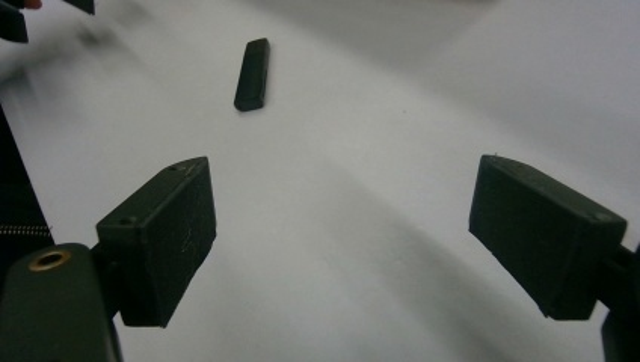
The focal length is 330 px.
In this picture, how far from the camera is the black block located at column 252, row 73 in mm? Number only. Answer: 209
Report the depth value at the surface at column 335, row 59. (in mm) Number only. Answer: 200
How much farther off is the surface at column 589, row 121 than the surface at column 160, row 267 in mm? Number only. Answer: 65
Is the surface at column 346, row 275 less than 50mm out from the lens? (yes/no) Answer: no
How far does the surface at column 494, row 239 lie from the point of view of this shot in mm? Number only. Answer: 91
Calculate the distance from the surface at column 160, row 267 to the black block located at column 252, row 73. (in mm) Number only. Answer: 164
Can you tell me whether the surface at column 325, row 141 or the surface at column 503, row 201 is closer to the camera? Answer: surface at column 503, row 201
